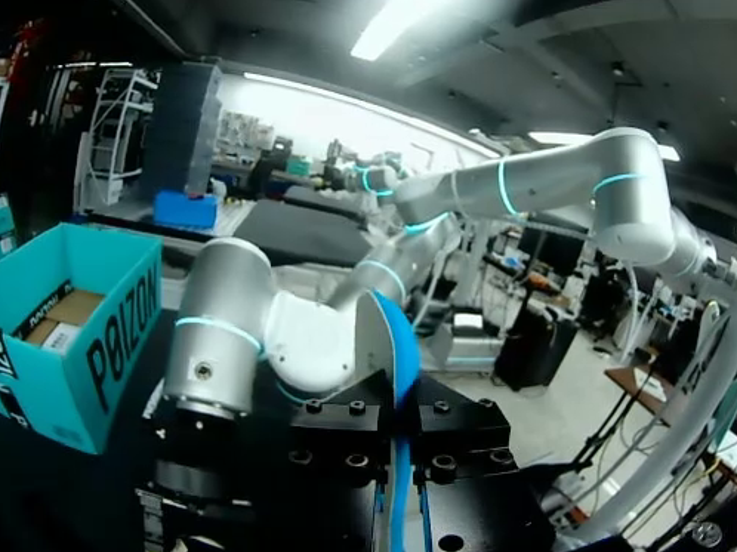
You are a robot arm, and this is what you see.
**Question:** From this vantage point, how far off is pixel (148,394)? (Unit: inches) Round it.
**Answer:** 14 in

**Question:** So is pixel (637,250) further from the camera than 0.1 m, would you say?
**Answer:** yes

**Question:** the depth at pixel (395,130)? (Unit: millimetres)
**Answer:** 4669 mm

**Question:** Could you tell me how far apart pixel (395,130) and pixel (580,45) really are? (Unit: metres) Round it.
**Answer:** 3.26 m

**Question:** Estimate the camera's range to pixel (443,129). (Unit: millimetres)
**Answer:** 4585 mm

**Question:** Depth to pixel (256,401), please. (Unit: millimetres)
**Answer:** 453 mm

